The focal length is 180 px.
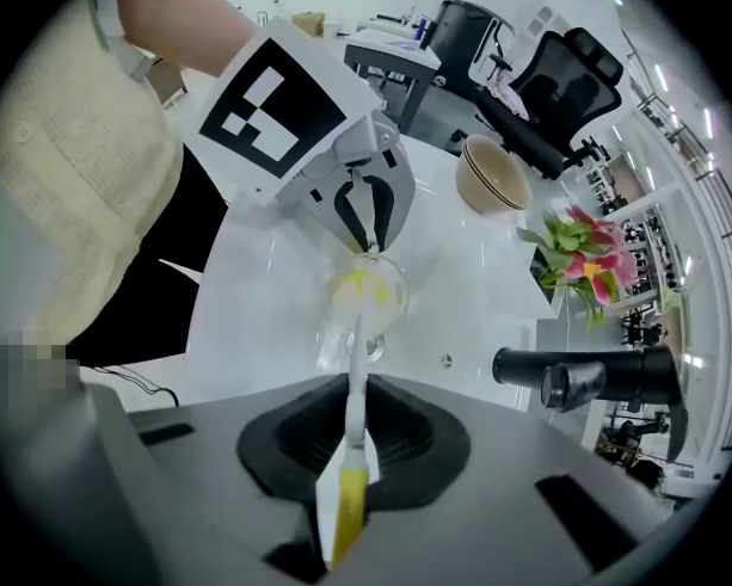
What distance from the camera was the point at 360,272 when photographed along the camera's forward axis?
0.163 meters

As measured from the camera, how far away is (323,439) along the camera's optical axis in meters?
0.076

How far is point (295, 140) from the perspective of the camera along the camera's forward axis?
69 mm

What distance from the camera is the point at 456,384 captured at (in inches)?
6.92

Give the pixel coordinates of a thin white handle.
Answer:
[355,372]

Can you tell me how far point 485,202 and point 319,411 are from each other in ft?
0.851

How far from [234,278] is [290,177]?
0.114m

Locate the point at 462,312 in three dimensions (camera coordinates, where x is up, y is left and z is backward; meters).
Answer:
(-0.022, -0.111, -0.192)

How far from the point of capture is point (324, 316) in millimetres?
163

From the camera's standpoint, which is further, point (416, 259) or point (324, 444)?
point (416, 259)

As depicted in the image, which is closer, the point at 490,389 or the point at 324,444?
the point at 324,444

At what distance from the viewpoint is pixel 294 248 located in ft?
0.544

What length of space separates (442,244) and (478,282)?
0.065 metres

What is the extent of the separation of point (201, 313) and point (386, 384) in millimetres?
175

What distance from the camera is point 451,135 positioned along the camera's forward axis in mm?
942

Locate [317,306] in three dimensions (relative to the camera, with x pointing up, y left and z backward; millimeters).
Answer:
(-12, 46, -164)

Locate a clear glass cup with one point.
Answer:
(366, 298)

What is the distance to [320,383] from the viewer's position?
0.093 metres

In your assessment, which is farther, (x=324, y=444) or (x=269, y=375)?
(x=269, y=375)
